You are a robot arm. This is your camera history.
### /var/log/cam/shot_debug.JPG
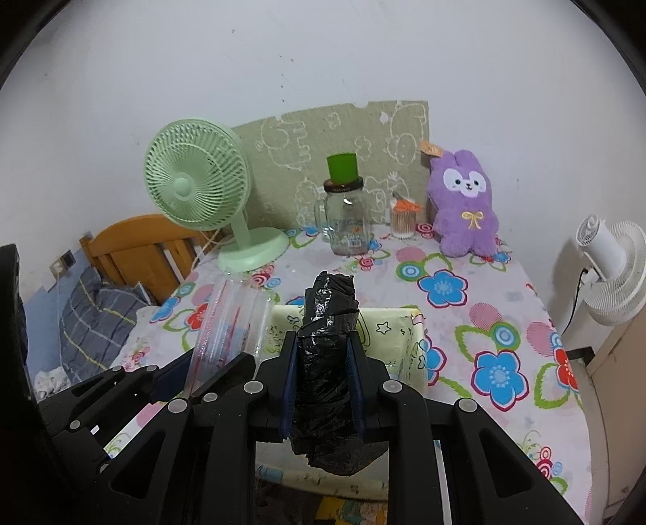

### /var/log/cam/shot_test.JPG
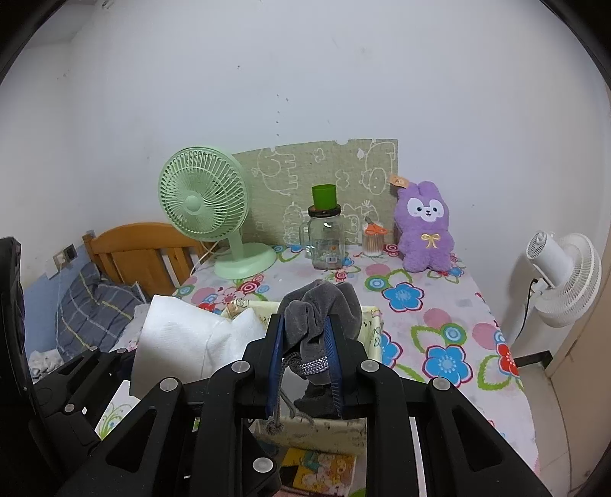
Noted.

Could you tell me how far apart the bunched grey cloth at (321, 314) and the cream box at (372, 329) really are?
They're about 150 mm apart.
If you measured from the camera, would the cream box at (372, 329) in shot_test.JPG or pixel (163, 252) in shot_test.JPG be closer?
Should be the cream box at (372, 329) in shot_test.JPG.
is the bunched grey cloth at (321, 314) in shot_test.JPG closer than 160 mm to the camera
yep
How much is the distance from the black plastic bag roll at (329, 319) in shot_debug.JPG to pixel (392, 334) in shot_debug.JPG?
Somewhere around 134 mm.
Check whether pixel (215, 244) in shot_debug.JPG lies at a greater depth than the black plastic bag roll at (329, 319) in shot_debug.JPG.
yep
